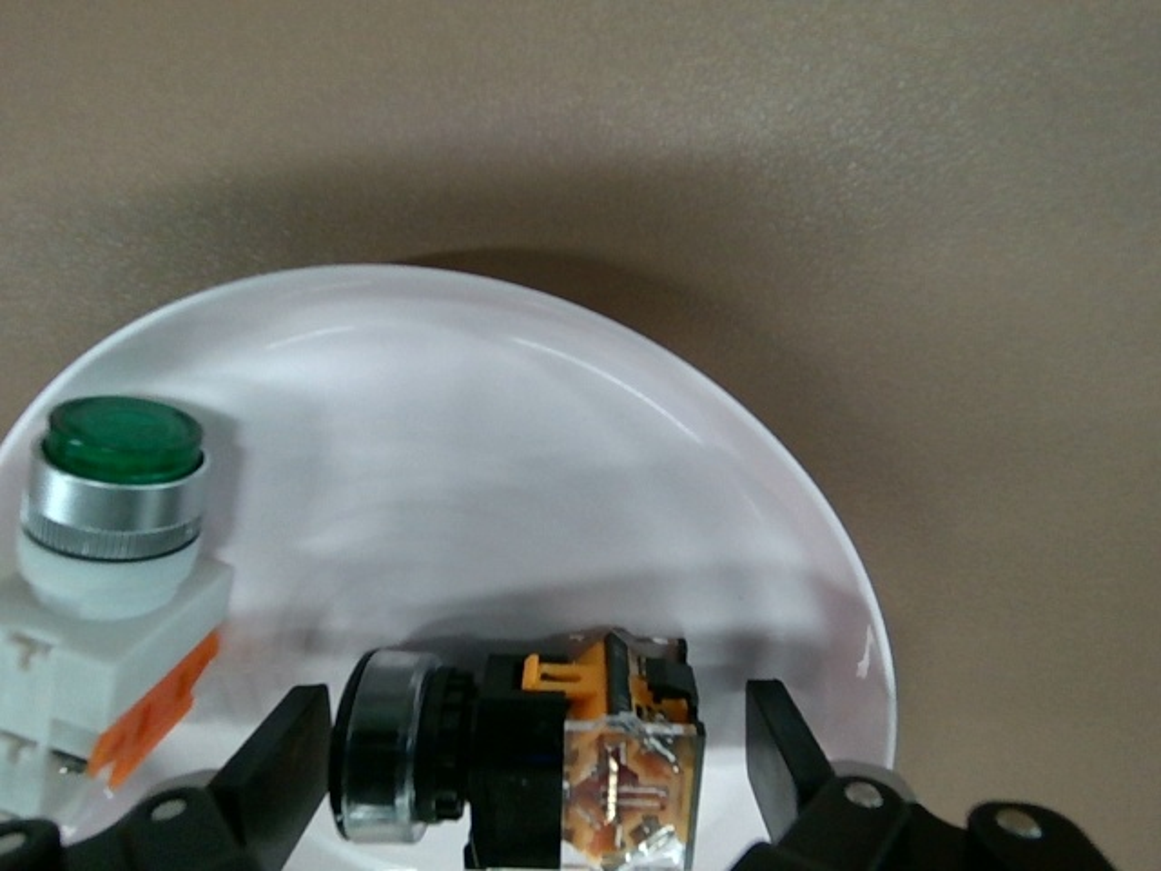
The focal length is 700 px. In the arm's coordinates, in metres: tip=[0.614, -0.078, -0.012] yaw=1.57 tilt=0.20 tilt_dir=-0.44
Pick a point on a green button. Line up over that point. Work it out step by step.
Green button: pixel (118, 527)
Spot straight below the gripper: (538, 693)
Error right in the image: about -0.063 m
Error up in the image: about 0.058 m
Image right, in the arm's axes = (cos(yaw), sin(yaw)) = (cos(1.57), sin(1.57)) = (0.001, 1.000)
Image up, in the arm's axes = (-sin(yaw), cos(yaw)) = (-1.000, 0.001)
Move = error right * image right + error up * image up = -0.063 * (0.001, 1.000) + 0.058 * (-1.000, 0.001) = (-0.058, -0.063) m
New position = tip + move = (0.614, -0.078) + (-0.058, -0.063) = (0.556, -0.141) m
Distance to move = sqrt((-0.058)^2 + (-0.063)^2) = 0.086 m
Lined up already (within 0.02 m)? 0.086 >= 0.02, so no
